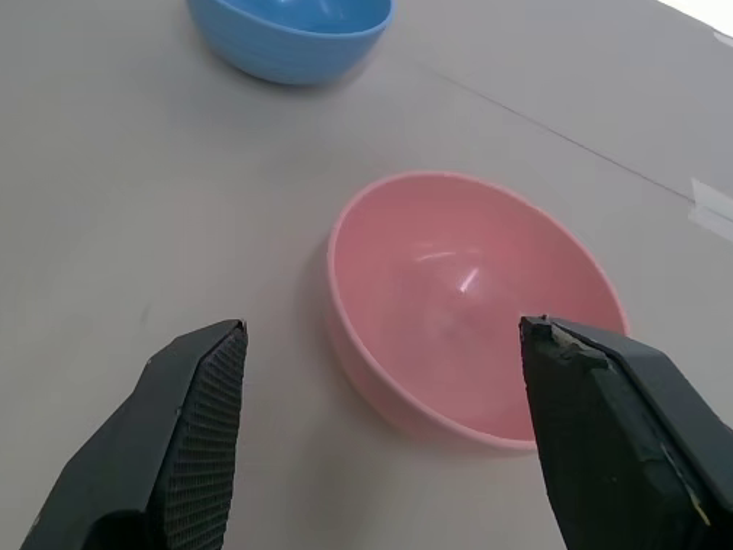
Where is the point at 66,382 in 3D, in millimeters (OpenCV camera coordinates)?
(-113, 40, 208)

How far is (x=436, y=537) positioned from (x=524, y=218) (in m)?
0.152

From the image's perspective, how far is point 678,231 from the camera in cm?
41.3

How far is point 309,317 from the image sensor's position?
0.260 metres

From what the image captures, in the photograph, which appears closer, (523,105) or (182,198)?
(182,198)

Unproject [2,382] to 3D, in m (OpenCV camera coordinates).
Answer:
(-0.133, 0.039, 0.200)

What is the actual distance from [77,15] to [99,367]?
0.241m

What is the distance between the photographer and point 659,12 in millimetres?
691

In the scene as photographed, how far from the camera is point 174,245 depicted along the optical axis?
26.1cm

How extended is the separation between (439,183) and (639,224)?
0.198 metres

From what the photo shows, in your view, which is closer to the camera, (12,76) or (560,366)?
(560,366)

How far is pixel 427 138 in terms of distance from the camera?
0.375 metres

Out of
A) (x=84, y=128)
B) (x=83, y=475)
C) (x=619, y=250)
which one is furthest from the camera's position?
(x=619, y=250)

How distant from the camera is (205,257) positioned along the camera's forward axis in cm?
26.2

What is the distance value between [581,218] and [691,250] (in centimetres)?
8.9

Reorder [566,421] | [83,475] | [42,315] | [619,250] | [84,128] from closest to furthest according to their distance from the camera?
[83,475] < [566,421] < [42,315] < [84,128] < [619,250]

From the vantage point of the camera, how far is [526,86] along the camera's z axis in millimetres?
465

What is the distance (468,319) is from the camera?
277mm

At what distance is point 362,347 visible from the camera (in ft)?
0.670

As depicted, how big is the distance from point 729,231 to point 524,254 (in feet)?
0.798

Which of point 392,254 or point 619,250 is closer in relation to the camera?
point 392,254

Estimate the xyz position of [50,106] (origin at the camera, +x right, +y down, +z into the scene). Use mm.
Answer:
(-165, -88, 287)

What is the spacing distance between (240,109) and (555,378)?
11.34 inches
